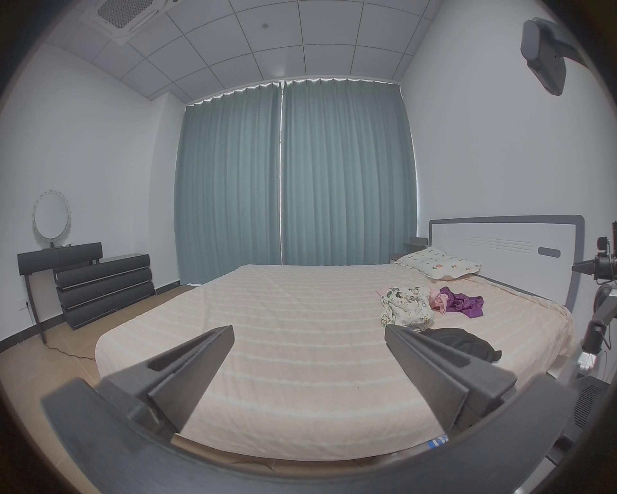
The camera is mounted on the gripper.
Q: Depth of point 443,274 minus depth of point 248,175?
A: About -0.98 m
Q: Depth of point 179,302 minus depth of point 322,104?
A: About -1.06 m
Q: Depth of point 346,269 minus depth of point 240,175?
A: About -0.43 m
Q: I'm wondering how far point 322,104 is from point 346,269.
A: About 2.09 m
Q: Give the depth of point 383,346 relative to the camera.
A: About 0.45 m
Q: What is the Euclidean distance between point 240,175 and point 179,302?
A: About 1.71 m
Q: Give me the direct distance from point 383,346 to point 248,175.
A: About 2.13 m
